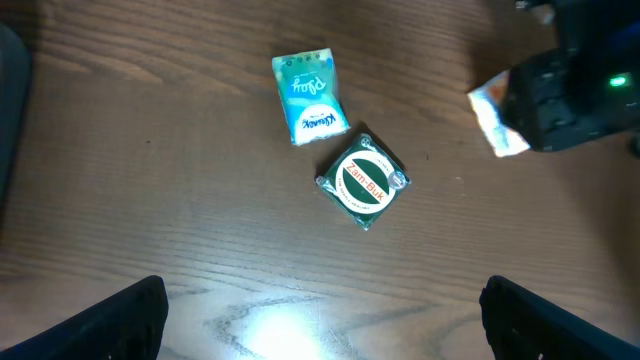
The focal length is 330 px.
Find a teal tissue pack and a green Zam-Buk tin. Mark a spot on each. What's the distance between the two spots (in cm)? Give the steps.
Teal tissue pack: pixel (305, 69), depth ~ 27.4 cm
Green Zam-Buk tin: pixel (365, 180), depth ~ 29.1 cm
Offset across the image ~ 10.8 cm
Depth offset = 29.1 - 27.4 = 1.7 cm
Total distance = sqrt(offset across the image**2 + depth offset**2) = sqrt(10.8**2 + 1.7**2) = 10.9 cm
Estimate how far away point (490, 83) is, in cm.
30.9
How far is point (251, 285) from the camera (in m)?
0.30
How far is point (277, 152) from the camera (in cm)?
30.4
